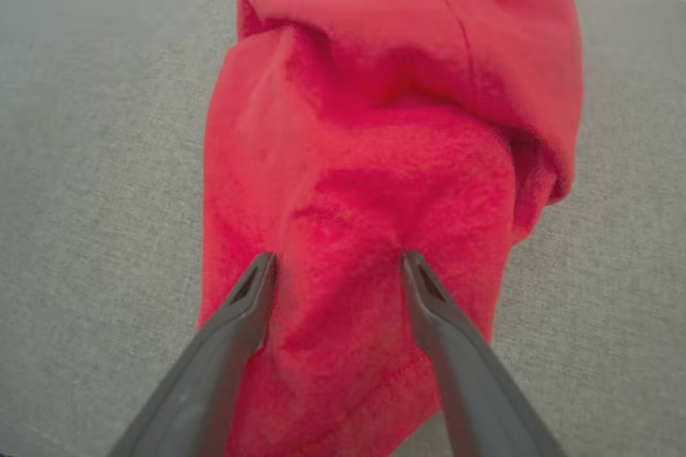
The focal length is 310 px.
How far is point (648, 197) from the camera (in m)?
0.134
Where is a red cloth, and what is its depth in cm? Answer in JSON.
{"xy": [394, 116], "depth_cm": 11.4}
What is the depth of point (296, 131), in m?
0.110
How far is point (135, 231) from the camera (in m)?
0.133
